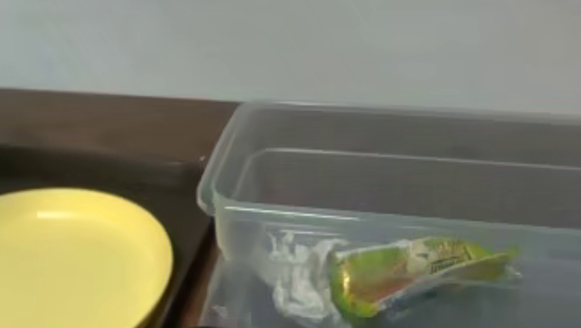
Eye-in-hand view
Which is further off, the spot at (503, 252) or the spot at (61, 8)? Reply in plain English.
Of the pair the spot at (503, 252) and the spot at (61, 8), the one farther out is the spot at (61, 8).
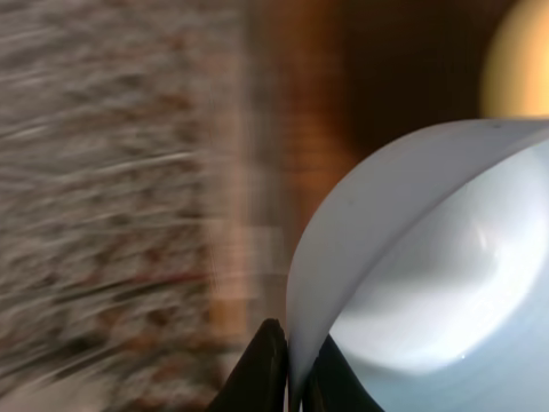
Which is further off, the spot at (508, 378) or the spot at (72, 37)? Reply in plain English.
Of the pair the spot at (508, 378) and the spot at (72, 37), the one farther out is the spot at (72, 37).
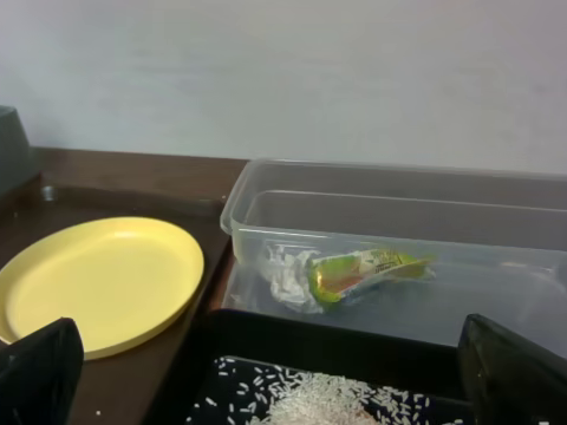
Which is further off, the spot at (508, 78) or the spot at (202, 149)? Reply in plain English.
Of the pair the spot at (508, 78) and the spot at (202, 149), the one farther out is the spot at (202, 149).
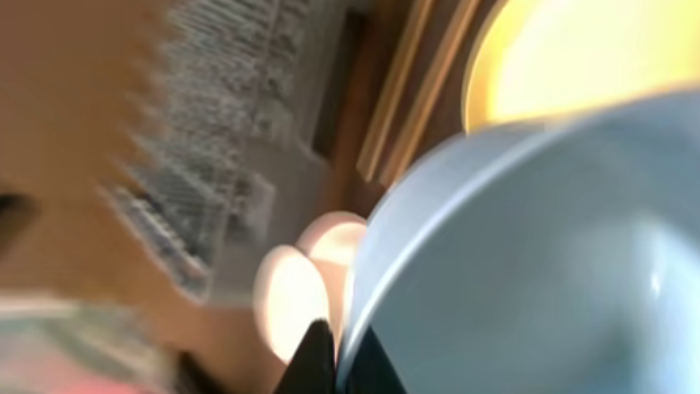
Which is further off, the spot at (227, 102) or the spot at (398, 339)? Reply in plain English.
Of the pair the spot at (227, 102) and the spot at (398, 339), the one farther out is the spot at (227, 102).
